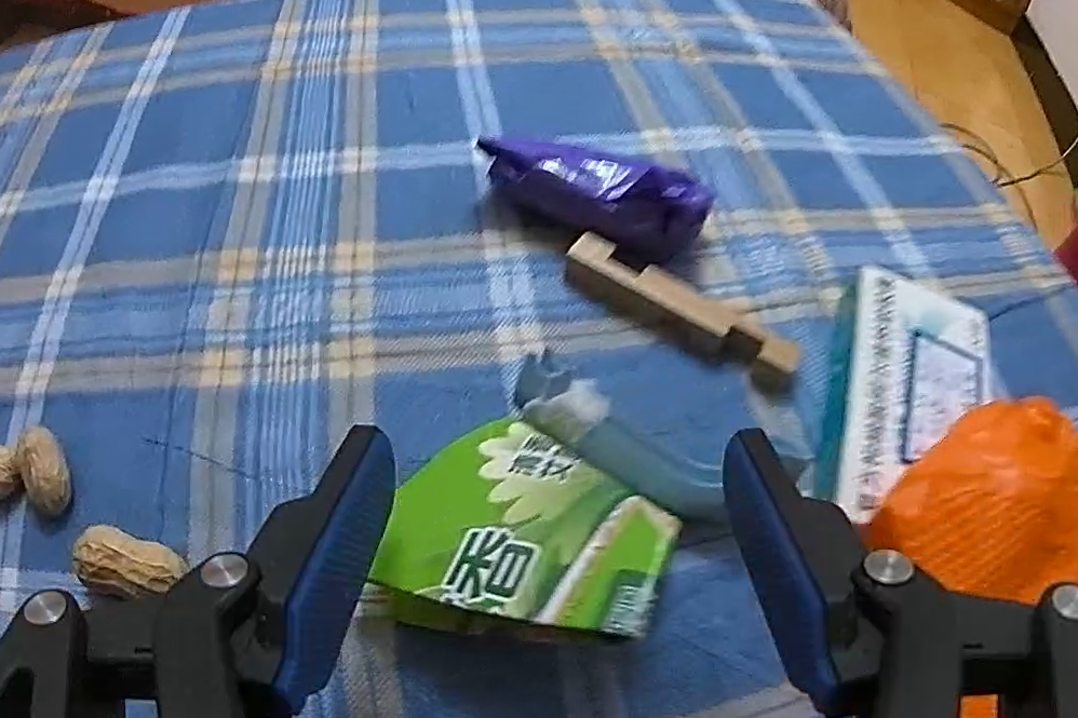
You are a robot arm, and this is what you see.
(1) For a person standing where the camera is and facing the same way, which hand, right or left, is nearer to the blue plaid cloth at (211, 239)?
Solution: Left
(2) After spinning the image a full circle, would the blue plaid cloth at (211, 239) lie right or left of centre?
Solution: Left
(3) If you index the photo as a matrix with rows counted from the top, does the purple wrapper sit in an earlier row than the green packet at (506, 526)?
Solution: Yes
